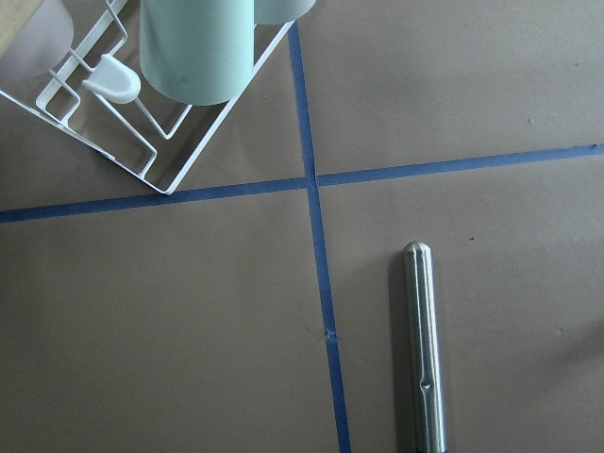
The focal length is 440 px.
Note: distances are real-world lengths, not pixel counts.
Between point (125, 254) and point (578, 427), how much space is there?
1.392 feet

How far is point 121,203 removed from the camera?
37.0 centimetres

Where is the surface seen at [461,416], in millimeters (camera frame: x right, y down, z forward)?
(139, 163, 382)

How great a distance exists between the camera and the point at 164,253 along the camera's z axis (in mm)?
371

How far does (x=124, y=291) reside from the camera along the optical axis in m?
0.367

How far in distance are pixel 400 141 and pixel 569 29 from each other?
194 mm

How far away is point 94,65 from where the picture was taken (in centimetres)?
37.2

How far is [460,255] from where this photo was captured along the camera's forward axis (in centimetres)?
38.8

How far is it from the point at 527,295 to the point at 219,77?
317mm

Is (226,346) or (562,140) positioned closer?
(226,346)

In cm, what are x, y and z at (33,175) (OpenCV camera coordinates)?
(-22.5, -4.5, 36.7)

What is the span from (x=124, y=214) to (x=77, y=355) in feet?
0.400

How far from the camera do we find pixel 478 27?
399 mm

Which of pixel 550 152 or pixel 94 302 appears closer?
pixel 94 302

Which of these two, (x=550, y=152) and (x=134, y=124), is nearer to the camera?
(x=134, y=124)

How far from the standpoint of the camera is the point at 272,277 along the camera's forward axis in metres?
0.376

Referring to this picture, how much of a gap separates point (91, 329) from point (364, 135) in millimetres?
285

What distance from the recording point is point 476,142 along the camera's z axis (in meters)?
0.394

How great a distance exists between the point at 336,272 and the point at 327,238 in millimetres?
31

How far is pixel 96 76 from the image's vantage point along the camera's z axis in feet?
0.724

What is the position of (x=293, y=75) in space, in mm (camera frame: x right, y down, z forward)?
(-7, -135, 386)
